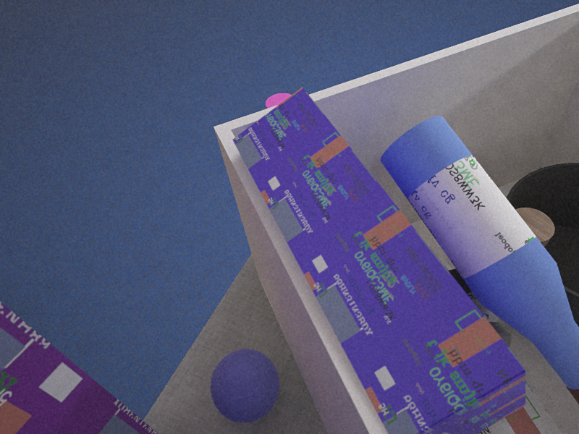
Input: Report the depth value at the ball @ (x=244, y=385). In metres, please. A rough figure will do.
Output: 0.4 m.
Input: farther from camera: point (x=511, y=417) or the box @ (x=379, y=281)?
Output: Point (x=511, y=417).
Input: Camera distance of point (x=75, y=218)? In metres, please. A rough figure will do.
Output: 1.6 m.
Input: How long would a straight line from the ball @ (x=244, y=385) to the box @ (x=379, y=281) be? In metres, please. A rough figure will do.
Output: 0.2 m.
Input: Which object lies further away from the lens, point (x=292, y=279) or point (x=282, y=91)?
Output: Point (x=282, y=91).
